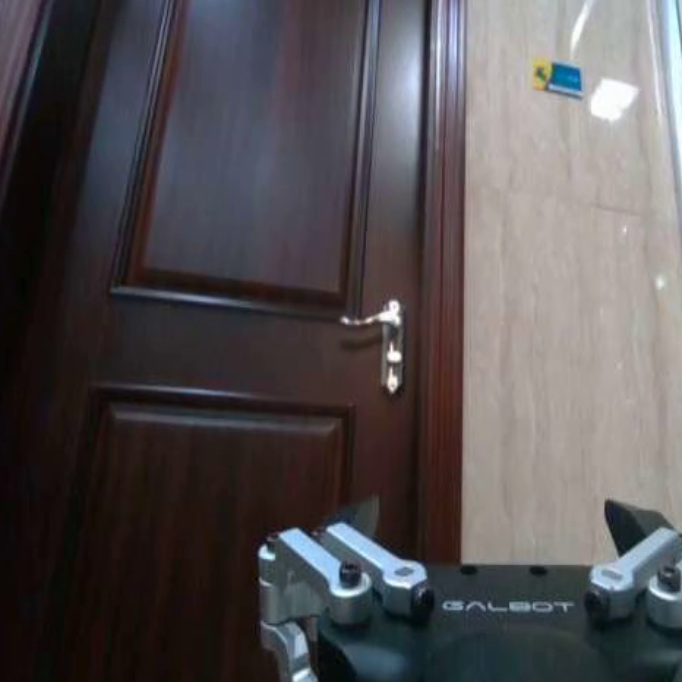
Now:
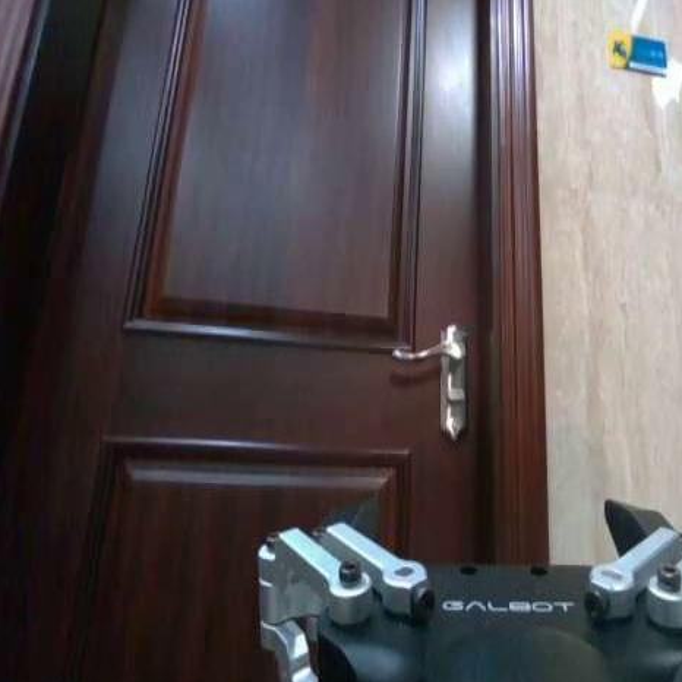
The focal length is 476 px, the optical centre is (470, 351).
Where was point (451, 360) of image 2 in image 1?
[391, 328]
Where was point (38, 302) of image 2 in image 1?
[36, 268]
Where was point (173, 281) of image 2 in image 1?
[153, 255]
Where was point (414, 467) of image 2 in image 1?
[358, 417]
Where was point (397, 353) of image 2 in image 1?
[345, 320]
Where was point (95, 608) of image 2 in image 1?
[83, 521]
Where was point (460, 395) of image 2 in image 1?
[398, 358]
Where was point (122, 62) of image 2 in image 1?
[110, 67]
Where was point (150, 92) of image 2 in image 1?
[134, 94]
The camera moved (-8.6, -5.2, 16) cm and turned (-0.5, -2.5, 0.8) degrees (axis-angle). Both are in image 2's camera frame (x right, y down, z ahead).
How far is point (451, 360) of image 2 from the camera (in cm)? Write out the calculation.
Match in image 1: (391, 328)
Lens distortion: small
Corrected for the turn = (391, 328) rotated by (0.5, 2.5, -0.8) degrees = (412, 325)
Shift in x = 412 - 451 = -39 px
Pixels from centre = 412 - 470 = -58 px
Depth = (focal length · move right - pixels from centre · move ahead) / shift = (476 · (-8.6) - (-58) · 16) / (-39) = (-4093.6 - (-928)) / (-39) = -3165.6 / (-39) = 81.2 cm
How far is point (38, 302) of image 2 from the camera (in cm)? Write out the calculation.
Match in image 1: (36, 268)
Lens distortion: small, but non-square pixels can throw off triangulation
Estimated depth ≈ 70.1 cm
